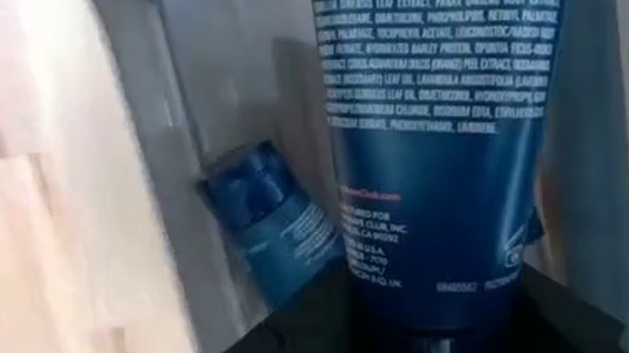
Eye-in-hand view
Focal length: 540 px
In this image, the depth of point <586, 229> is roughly 19.1 cm.
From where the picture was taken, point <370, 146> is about 7.8 cm away.
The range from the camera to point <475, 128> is 7.3 cm.
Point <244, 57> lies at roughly 19.4 cm from the camera.
